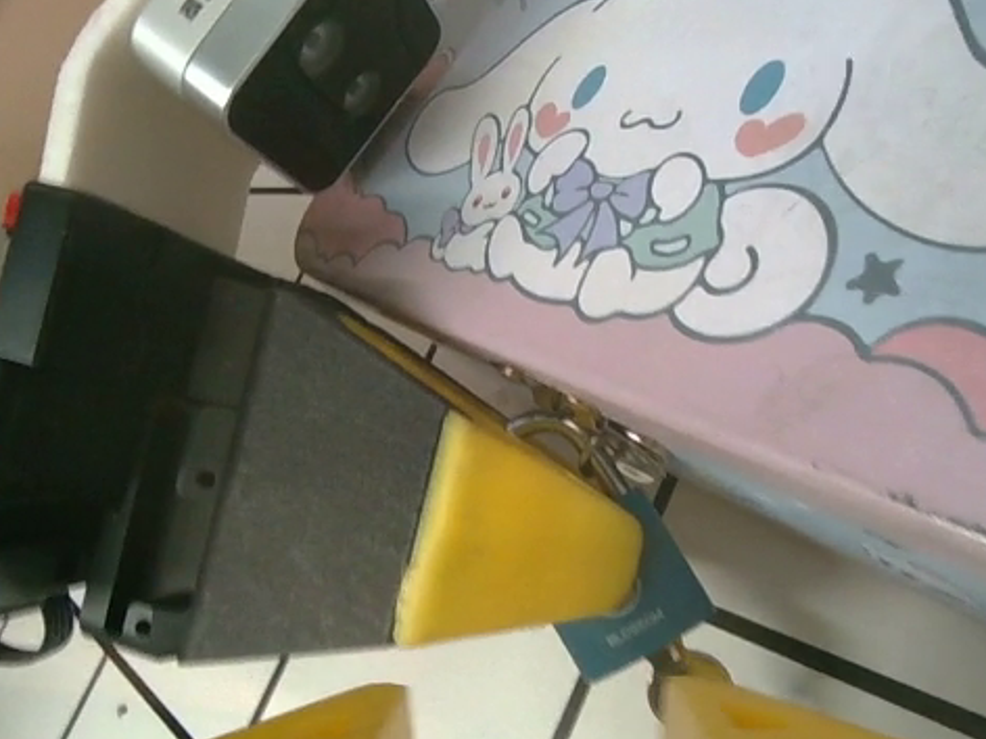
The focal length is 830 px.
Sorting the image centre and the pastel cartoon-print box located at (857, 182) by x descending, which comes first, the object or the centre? the object
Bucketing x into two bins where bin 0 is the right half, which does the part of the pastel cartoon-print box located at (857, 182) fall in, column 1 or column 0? column 0
